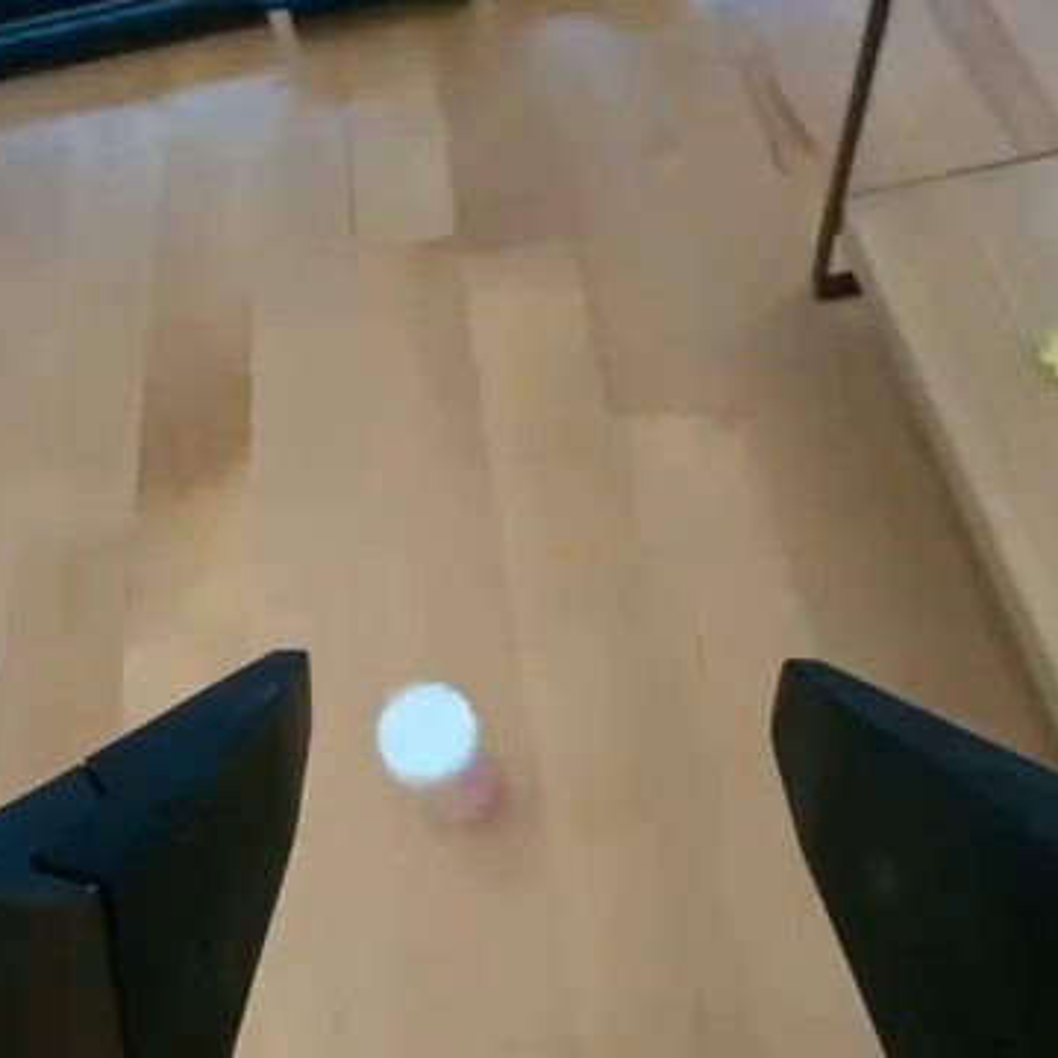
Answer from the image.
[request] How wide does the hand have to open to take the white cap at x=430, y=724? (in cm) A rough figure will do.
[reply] I'd estimate 3 centimetres.
